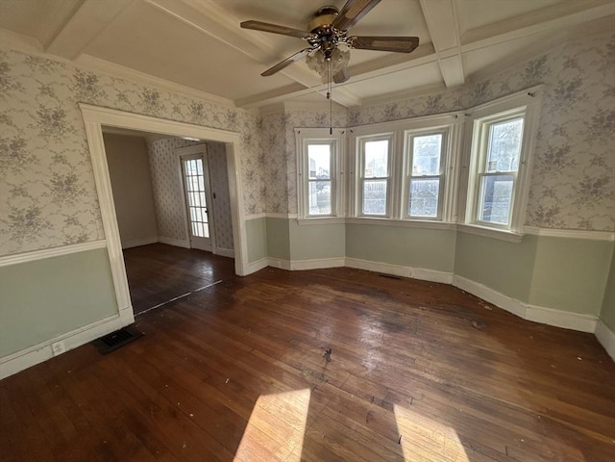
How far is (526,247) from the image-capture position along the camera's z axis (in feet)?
8.51

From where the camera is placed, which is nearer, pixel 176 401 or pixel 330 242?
pixel 176 401

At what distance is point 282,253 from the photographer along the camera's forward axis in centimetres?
429

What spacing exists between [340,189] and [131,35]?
297 centimetres

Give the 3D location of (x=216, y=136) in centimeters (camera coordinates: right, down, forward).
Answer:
(-125, -130, 344)

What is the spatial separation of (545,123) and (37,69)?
4.44 metres

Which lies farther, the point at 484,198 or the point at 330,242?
the point at 330,242

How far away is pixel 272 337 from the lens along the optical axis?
2453 mm

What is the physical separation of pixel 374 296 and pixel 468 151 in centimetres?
216

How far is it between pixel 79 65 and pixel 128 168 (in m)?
4.41

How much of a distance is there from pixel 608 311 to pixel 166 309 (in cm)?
446

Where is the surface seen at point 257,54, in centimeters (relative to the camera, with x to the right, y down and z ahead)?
(-45, -156, 222)

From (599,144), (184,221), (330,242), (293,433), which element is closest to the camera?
(293,433)

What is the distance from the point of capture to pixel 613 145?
2086 mm

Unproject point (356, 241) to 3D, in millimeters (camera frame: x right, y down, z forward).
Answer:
(826, 168, 4172)

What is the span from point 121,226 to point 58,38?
197 inches

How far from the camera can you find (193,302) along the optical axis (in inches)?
127

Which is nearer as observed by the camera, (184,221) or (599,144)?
(599,144)

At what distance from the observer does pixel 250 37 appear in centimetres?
202

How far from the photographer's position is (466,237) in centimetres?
326

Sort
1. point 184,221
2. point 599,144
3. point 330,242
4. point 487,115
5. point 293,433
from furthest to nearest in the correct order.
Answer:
point 184,221 → point 330,242 → point 487,115 → point 599,144 → point 293,433

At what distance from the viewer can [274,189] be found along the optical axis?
4.14m

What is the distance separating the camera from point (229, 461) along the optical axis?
4.49ft
